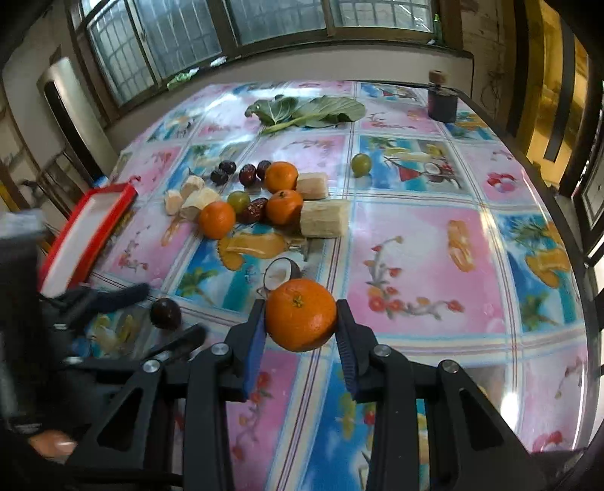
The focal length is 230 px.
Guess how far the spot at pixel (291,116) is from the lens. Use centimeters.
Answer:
I'd say 35.3 centimeters.
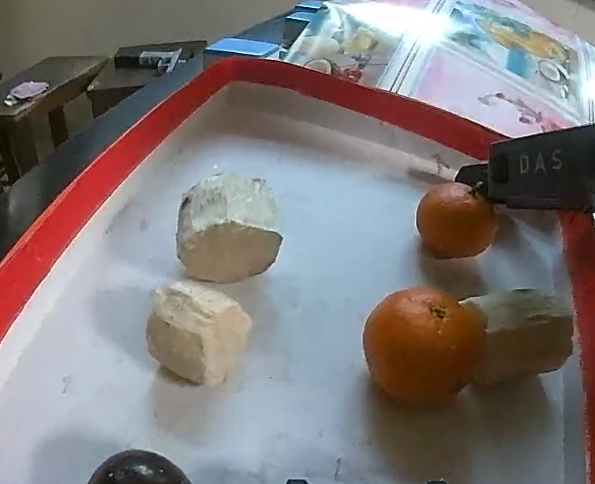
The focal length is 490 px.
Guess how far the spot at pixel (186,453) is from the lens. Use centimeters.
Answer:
I'd say 12.6 centimeters.
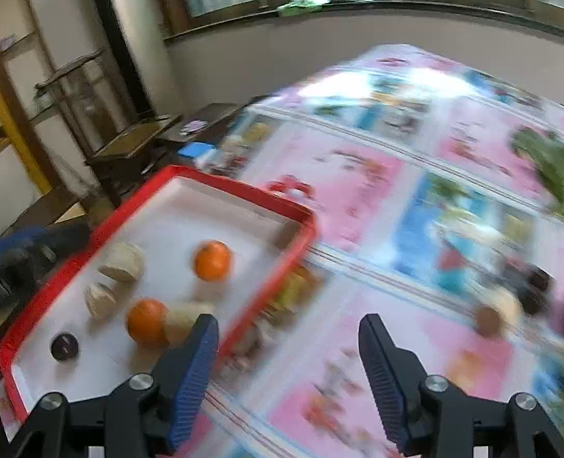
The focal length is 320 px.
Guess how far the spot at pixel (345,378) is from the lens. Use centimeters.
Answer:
I'd say 18.3 centimeters.
